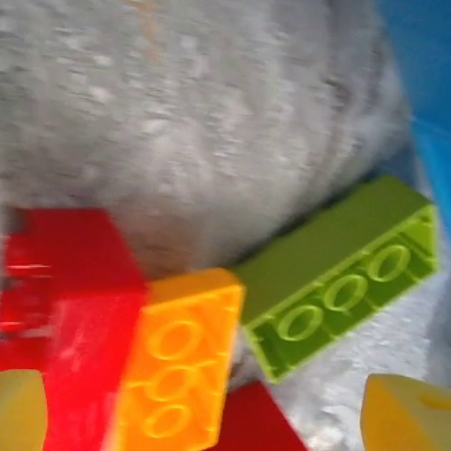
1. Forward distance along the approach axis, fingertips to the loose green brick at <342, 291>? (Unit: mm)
Roughly 60mm.
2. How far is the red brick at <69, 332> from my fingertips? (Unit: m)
Roughly 0.027m.
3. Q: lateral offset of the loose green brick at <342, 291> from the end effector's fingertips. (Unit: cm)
Right 4.6cm.
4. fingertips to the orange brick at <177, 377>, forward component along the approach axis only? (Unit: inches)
Roughly 1.4in.
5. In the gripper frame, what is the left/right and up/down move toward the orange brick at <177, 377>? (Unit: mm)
Left 3mm, down 34mm.
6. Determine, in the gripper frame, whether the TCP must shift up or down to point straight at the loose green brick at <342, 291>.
Down.
